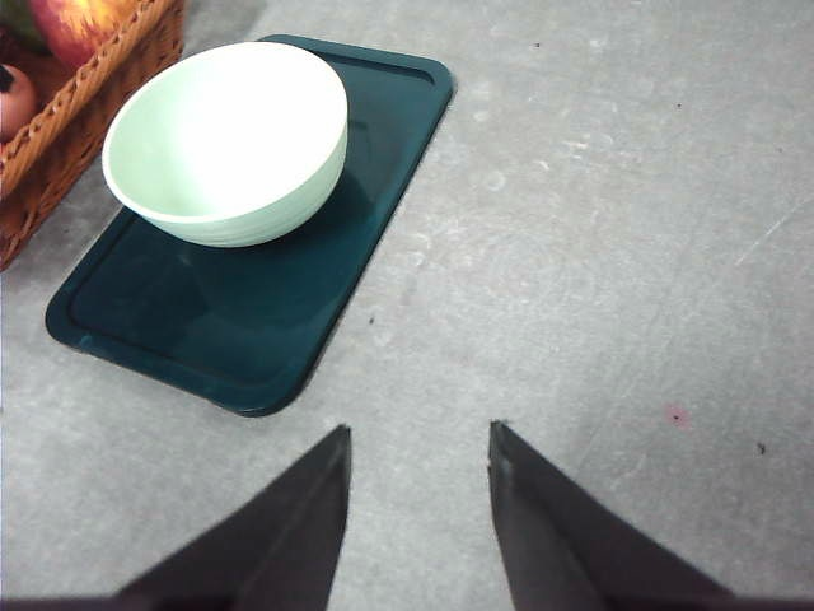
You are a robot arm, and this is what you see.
Q1. in the frame, does the wicker basket near column 57, row 145 sit left or right of the tray near column 230, row 325?
A1. Left.

Q2. What 3D move in camera directions (left/right, up/down, forward/back) takes the tray near column 230, row 325 to the position of the bowl near column 224, row 152? No need to be exact.
A2. Left by 2 centimeters / up by 11 centimeters / forward by 4 centimeters.

Q3. To drag the wicker basket near column 57, row 145 across to the tray near column 230, row 325, does it go up or down in the image?
A3. Down.

Q4. Which way, left or right, should the egg near column 18, row 96 be dragged across the image to reach the bowl near column 224, row 152?
A4. Right.

Q5. Is the bowl near column 224, row 152 too wide to grasp if the fingers open to 20 centimeters?
A5. No.

